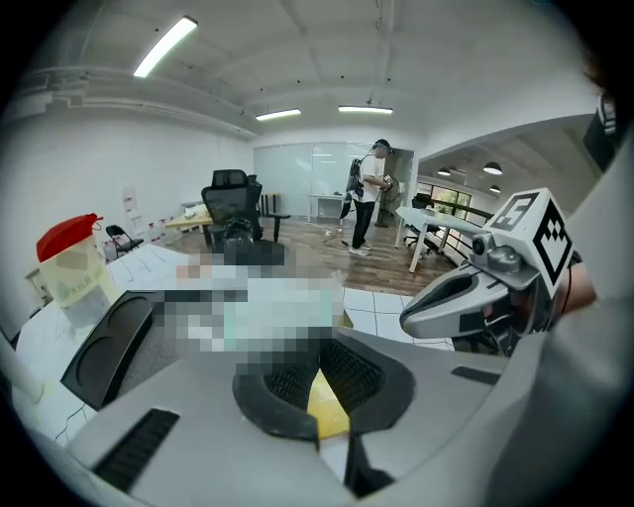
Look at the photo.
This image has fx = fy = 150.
How far off is the point at (374, 129) from whoever took this picture? Use centimetres. No need to be exact. Answer in a sentence. Answer: The distance from the camera to the point at (374, 129) is 344 cm.
Estimate the distance between the camera and the point at (242, 131). Use centimetres. No need to be exact. Answer in a sentence. Answer: Looking through the camera, the point at (242, 131) is about 347 cm away.
I'm checking: the point at (404, 135) further than 600 cm from the camera? Answer yes or no. Answer: No
I'm checking: the point at (240, 133) further than 700 cm from the camera? Answer yes or no. Answer: No
From this vantage point, how far off is the point at (248, 217)? Use centimetres. No need to be exact. Answer in a sentence. Answer: Looking through the camera, the point at (248, 217) is about 135 cm away.
Which is closer: the point at (450, 325), the point at (198, 217)? Answer in a sentence. Answer: Of the two, the point at (450, 325) and the point at (198, 217), the one nearest the camera is the point at (450, 325).
